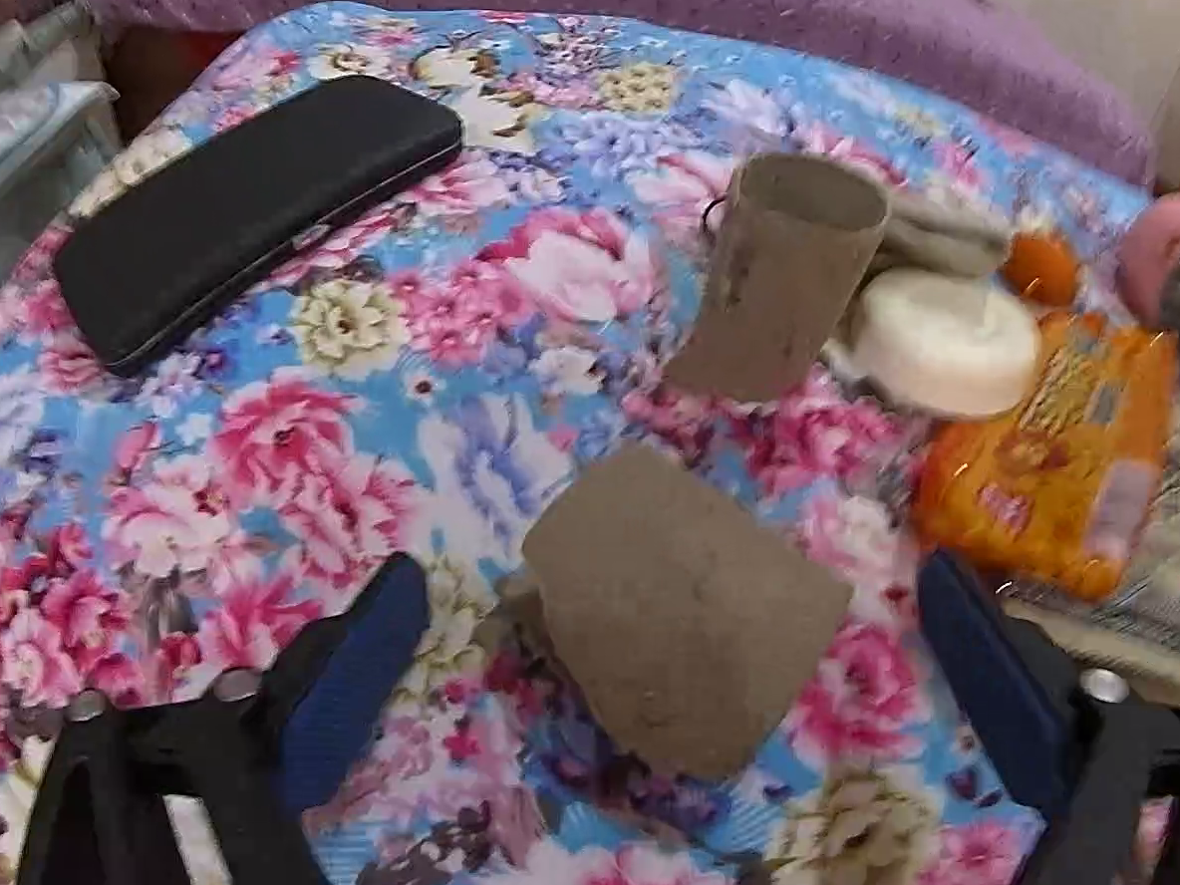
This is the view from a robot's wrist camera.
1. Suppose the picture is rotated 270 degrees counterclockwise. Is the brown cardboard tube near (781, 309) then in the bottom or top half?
bottom
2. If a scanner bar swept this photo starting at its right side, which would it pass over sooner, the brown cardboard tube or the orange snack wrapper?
the orange snack wrapper
